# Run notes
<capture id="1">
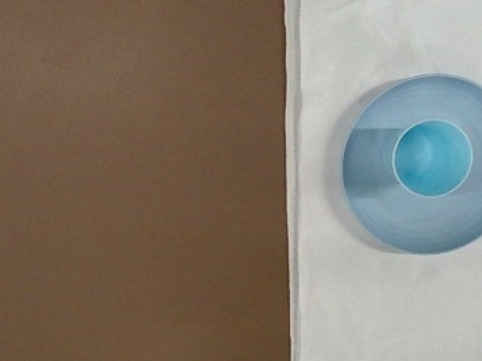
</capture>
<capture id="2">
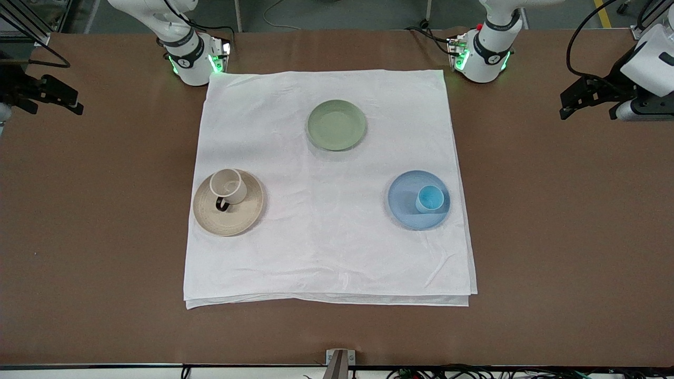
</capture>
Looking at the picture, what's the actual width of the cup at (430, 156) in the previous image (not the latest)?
3.4 inches

